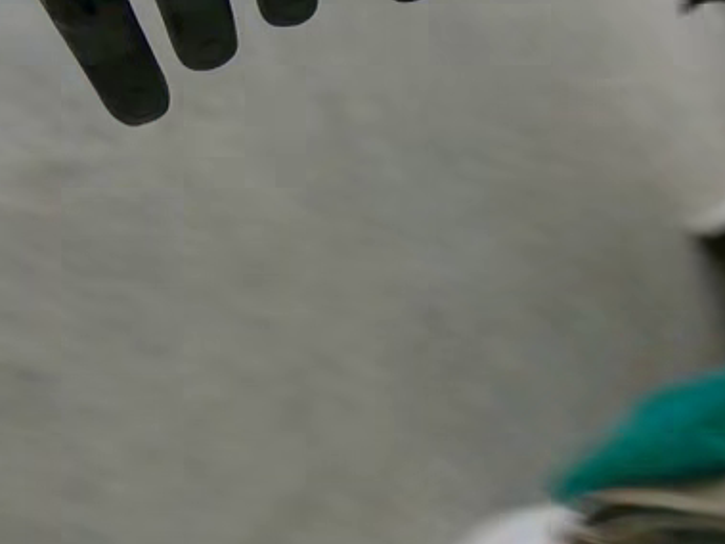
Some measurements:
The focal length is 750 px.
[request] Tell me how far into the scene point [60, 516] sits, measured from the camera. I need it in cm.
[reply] The camera is 64.1 centimetres from point [60, 516].
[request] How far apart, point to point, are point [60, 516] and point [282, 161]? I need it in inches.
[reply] Looks like 18.3 inches.
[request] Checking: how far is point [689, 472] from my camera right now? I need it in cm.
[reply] Somewhere near 54.5 centimetres.
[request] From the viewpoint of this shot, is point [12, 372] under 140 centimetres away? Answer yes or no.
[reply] yes
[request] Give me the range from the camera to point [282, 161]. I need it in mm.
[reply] The depth is 922 millimetres.
